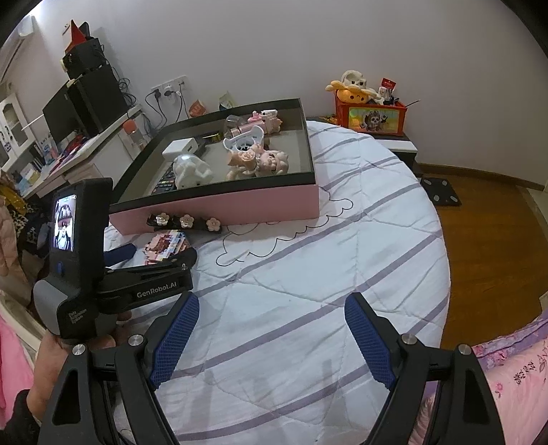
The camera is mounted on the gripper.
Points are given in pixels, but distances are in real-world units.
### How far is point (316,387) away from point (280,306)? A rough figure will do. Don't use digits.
three inches

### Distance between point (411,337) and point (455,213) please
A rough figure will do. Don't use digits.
fifty-seven inches

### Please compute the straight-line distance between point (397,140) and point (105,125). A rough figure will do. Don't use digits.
fifty-eight inches

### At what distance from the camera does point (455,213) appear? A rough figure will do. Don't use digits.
forty-one inches

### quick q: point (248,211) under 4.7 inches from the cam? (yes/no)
no

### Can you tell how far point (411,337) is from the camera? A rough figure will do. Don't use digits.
three inches

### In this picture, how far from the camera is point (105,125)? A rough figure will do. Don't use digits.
thirty-three inches

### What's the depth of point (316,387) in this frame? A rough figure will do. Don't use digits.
five inches

